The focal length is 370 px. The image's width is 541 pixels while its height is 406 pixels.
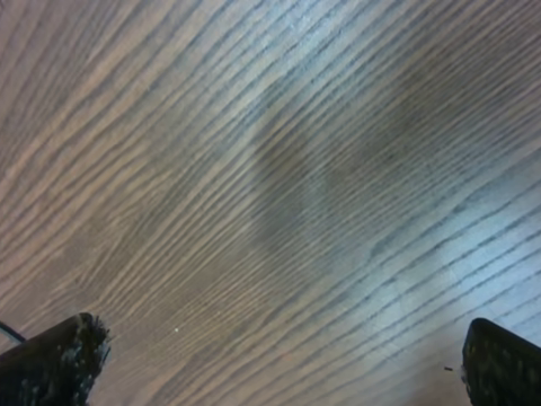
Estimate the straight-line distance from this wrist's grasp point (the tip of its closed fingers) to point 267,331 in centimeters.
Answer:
14.3

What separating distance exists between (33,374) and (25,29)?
0.611 ft

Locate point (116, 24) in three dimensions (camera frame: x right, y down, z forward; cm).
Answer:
(-7.3, -8.6, 17.7)

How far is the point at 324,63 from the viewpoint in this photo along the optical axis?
0.163 metres

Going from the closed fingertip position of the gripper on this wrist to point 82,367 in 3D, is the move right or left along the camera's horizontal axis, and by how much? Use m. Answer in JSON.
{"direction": "left", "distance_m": 0.048}

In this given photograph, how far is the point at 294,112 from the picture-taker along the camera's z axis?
17.4cm

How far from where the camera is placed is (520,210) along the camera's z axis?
167 mm

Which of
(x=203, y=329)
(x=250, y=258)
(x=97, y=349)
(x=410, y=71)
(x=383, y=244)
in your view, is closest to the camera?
(x=97, y=349)

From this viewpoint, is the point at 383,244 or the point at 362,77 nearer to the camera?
the point at 362,77

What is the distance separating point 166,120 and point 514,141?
16.7 cm

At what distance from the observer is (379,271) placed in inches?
7.74

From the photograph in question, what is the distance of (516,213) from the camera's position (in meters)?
0.168

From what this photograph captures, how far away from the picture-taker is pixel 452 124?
16.0 cm

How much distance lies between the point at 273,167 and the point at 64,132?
119 millimetres

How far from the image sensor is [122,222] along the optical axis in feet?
0.729

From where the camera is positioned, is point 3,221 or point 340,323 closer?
point 340,323

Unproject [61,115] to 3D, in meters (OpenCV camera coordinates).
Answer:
(-0.113, -0.048, 0.203)

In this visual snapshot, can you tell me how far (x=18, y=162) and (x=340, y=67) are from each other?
0.194 meters

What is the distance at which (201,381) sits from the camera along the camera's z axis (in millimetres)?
261

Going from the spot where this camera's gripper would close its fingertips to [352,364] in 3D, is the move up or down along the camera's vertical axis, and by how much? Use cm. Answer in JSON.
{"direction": "down", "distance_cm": 6.7}

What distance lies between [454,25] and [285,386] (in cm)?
23.0

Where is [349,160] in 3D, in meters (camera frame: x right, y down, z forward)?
(0.039, -0.021, 0.177)

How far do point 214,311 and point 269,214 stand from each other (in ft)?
0.261

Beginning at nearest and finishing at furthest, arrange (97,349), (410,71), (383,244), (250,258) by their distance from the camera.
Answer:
(97,349) < (410,71) < (383,244) < (250,258)

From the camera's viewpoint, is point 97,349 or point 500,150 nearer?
point 97,349

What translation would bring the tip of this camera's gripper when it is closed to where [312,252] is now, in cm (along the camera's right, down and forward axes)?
(1.9, -0.7, 10.6)

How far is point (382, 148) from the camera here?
17.1cm
